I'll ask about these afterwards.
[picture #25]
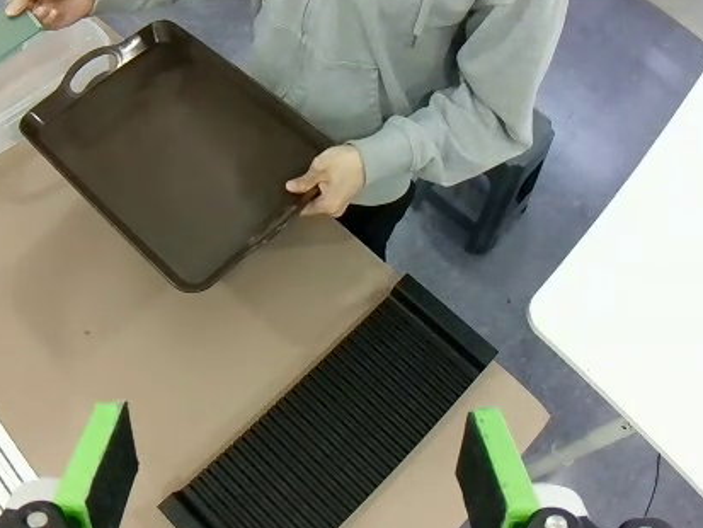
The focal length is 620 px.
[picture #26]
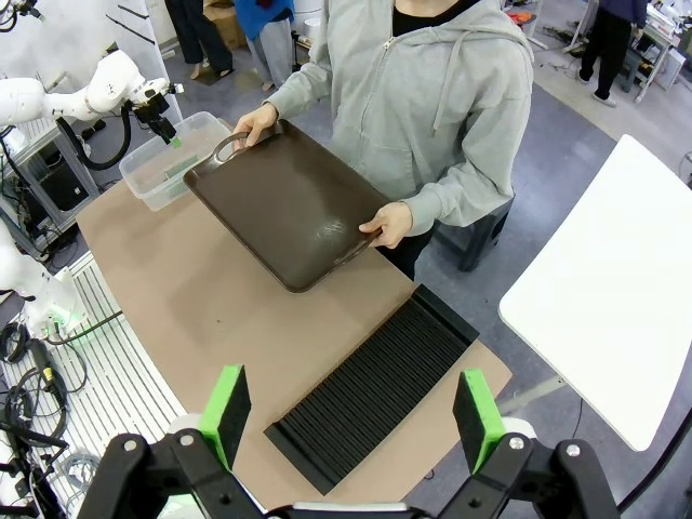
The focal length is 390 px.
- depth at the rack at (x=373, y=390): 79.6 centimeters
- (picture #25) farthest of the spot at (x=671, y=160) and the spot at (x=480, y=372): The spot at (x=671, y=160)
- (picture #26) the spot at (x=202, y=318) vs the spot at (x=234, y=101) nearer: The spot at (x=202, y=318)
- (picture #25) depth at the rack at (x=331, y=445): 80.1 centimeters
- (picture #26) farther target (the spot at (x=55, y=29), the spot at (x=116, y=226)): The spot at (x=55, y=29)
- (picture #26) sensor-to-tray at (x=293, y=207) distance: 78.9 centimeters
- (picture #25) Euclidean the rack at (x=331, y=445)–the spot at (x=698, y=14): 339.0 centimeters
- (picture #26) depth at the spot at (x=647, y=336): 87.3 centimeters
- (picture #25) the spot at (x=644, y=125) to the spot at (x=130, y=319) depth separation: 157.5 centimeters
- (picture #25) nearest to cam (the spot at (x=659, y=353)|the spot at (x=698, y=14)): The spot at (x=659, y=353)
